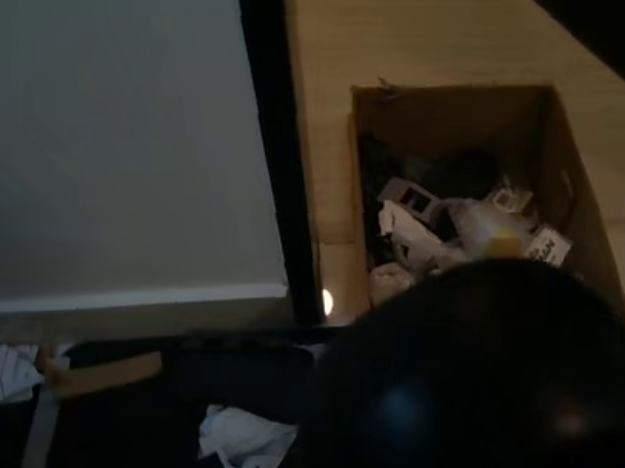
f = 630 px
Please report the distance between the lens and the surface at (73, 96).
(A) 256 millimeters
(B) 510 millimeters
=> (B)
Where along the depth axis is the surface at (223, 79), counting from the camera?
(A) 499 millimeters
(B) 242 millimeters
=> (A)
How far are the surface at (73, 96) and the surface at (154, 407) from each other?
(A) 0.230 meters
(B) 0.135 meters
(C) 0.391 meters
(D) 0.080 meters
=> (C)
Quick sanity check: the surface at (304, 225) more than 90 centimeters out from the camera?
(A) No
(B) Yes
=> (A)
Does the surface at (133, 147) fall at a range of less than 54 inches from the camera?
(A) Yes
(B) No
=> (A)
